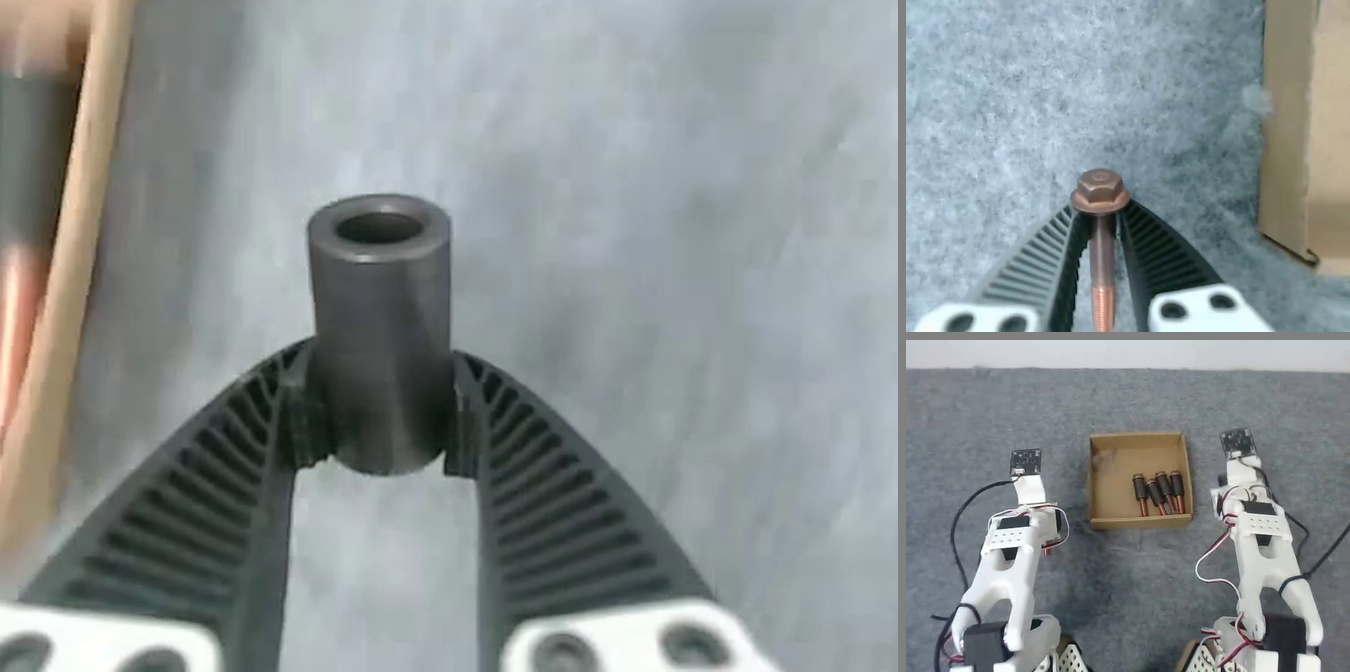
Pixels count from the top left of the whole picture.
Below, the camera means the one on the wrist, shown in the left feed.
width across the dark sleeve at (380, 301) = 0.018 m
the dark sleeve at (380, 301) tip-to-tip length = 0.039 m
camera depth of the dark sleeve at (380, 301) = 0.102 m
